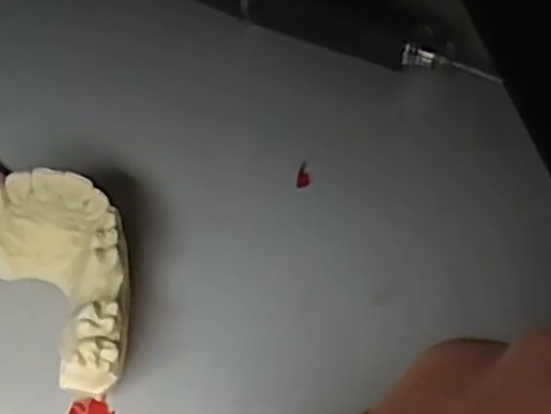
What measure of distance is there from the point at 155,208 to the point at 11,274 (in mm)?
50

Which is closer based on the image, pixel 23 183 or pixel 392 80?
pixel 23 183

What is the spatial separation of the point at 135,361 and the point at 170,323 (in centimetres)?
1.5

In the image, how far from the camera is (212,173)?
0.850 feet

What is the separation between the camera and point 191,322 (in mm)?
230

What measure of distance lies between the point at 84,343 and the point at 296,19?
15.1 cm

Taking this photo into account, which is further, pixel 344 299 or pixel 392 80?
pixel 392 80

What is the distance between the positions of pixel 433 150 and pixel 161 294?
0.335 feet

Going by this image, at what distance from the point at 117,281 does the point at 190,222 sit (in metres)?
0.04

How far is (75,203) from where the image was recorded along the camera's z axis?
0.745 ft

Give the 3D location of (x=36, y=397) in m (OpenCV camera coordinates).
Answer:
(-0.064, 0.051, 0.214)

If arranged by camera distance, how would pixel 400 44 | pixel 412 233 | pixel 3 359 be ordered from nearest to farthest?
pixel 3 359 → pixel 412 233 → pixel 400 44

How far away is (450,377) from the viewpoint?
0.436 ft

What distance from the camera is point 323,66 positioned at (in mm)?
290

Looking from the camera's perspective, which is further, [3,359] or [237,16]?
[237,16]

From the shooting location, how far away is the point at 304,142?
274mm

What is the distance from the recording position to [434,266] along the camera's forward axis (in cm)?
23.9

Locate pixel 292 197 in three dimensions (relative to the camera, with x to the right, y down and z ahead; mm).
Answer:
(5, -3, 255)

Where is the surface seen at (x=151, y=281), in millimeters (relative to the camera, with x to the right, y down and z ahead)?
(-36, 22, 237)

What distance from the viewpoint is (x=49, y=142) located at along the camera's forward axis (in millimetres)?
286

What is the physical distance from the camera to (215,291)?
23.6 centimetres

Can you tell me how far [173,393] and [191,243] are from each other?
4.9cm

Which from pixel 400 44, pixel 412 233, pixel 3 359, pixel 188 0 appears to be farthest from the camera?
pixel 188 0
